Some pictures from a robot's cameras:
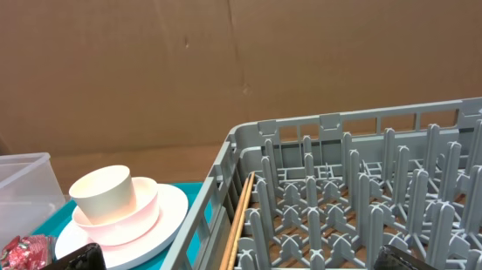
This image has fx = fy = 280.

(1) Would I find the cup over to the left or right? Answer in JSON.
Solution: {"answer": "left"}
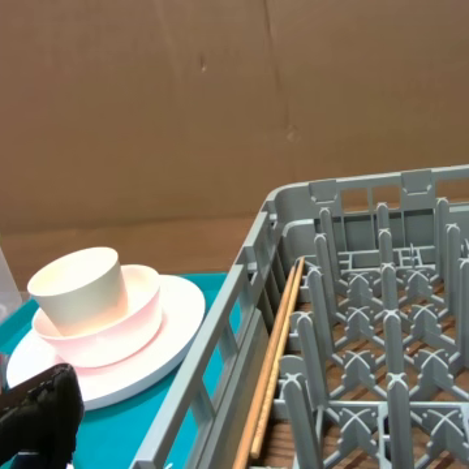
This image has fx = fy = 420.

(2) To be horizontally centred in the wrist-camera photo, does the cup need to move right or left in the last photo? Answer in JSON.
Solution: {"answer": "right"}
